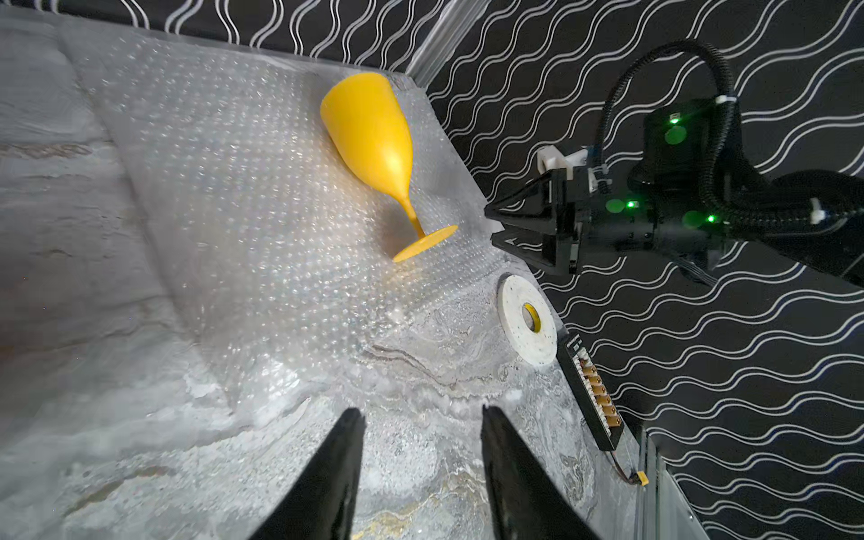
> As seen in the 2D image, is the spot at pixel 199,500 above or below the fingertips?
below
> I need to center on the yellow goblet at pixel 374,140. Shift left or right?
left
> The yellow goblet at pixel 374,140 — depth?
about 30.9 cm
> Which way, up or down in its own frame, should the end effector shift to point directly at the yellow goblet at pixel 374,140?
up
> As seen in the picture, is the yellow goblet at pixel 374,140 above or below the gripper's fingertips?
above
